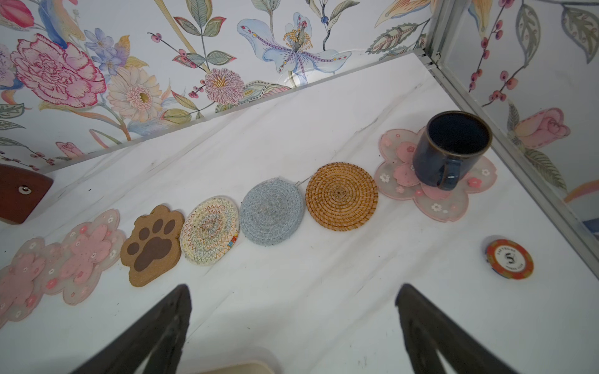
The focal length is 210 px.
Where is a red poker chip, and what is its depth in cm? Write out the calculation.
Pixel: (508, 257)
Edge pixels: (499, 274), (519, 245)
Size in the image = sqrt((519 - 499)**2 + (274 - 245)**2) = 35 px
Physical size ~ 4.0 cm
Distance from the camera = focal length * physical size / size in the image = 210 * 4.0 / 35 = 24.0 cm
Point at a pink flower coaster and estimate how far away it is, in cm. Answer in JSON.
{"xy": [90, 247], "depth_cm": 38.8}
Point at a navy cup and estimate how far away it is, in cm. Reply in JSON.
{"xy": [456, 138], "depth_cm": 26.6}
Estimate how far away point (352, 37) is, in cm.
44.1
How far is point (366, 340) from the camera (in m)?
0.235
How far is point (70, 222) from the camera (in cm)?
43.4
